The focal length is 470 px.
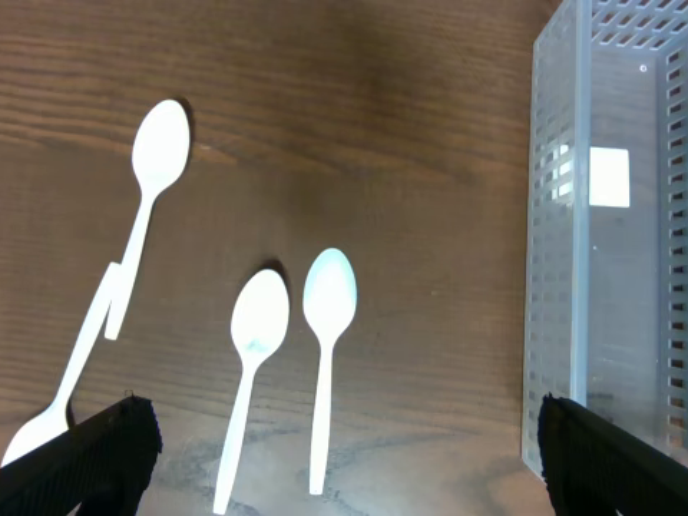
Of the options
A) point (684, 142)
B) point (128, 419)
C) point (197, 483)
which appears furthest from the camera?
point (684, 142)

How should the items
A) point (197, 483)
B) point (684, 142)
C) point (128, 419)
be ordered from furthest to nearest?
point (684, 142) → point (197, 483) → point (128, 419)

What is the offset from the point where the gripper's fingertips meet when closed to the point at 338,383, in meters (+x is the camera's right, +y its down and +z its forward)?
(-0.002, 0.054, 0.232)

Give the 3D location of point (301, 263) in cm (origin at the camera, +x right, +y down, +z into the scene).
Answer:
(-3.0, 0.4, 33.2)

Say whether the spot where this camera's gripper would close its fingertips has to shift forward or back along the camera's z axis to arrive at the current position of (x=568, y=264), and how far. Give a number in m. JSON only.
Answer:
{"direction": "forward", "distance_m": 0.178}

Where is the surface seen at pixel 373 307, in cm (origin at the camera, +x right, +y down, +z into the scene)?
(2.1, 3.5, 33.4)

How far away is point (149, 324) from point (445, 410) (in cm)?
21.6

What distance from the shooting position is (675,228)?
340 millimetres

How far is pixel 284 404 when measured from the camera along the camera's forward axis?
323 mm

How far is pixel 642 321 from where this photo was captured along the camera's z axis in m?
0.346

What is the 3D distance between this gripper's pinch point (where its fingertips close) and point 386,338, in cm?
24.1

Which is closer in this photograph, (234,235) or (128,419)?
(128,419)

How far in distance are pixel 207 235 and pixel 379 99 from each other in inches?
6.34

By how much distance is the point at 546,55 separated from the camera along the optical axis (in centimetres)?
33.1

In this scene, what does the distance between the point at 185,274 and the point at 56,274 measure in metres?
0.088

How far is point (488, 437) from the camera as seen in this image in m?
0.332

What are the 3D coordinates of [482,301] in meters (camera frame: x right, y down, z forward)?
(0.101, 0.032, 0.340)

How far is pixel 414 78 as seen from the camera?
1.151ft

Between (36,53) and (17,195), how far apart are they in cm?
10.4

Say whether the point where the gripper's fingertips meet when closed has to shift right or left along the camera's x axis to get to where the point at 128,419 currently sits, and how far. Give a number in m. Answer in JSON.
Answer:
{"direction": "left", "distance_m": 0.039}

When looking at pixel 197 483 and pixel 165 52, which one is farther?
pixel 165 52

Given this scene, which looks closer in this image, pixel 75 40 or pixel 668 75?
pixel 75 40

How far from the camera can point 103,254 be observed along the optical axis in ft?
1.056

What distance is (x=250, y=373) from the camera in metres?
0.322

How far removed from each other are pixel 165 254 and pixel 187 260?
15 millimetres

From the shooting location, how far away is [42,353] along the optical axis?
12.33 inches

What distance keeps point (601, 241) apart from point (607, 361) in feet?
0.293
